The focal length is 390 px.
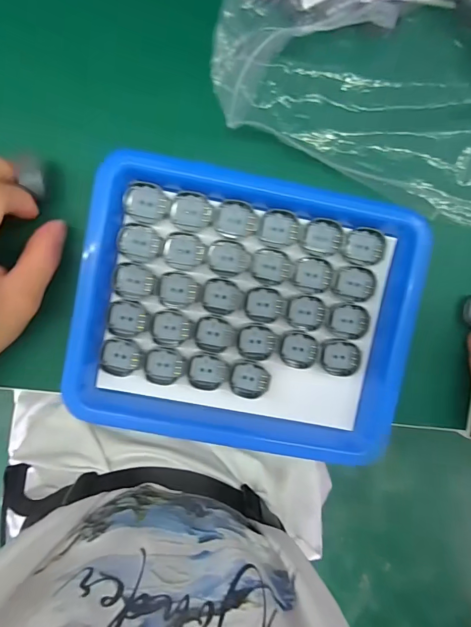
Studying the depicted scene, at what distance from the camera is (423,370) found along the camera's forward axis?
0.314 m

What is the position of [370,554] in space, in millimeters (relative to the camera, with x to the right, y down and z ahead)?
(374, 671, 1093)

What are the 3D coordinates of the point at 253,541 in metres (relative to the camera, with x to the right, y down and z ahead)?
(0.013, 0.163, 0.281)

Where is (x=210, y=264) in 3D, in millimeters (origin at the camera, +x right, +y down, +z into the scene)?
(-17, -33, 264)

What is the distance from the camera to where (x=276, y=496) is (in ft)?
1.218

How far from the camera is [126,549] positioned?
0.798 ft

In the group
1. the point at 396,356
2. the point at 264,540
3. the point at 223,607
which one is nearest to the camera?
the point at 223,607

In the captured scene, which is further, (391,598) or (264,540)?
(391,598)

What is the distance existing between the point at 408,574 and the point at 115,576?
115.2 cm

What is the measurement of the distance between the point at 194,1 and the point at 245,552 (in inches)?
15.35

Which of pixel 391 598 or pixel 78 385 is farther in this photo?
pixel 391 598

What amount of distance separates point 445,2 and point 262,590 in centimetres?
40.3

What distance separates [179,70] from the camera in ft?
0.993

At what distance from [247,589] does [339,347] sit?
0.162 meters

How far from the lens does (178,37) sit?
29.2cm

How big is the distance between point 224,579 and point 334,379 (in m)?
0.144

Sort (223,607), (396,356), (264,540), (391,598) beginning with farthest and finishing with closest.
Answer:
(391,598) → (264,540) → (396,356) → (223,607)

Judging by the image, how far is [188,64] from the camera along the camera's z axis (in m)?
0.302

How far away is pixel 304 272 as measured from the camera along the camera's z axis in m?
0.269

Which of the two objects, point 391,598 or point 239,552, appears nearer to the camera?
point 239,552

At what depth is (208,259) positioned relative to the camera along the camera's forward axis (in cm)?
26.3

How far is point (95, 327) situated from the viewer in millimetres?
258

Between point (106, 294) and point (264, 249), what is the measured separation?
10.8 centimetres
